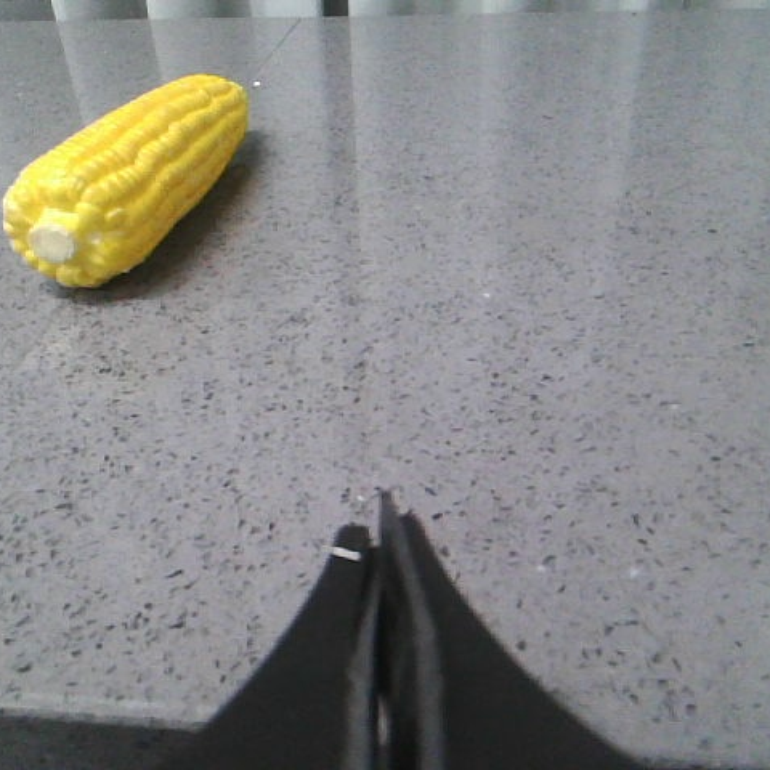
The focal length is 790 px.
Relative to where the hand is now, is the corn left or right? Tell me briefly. Left, judging by the image.
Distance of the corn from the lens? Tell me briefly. It's about 262 millimeters away.
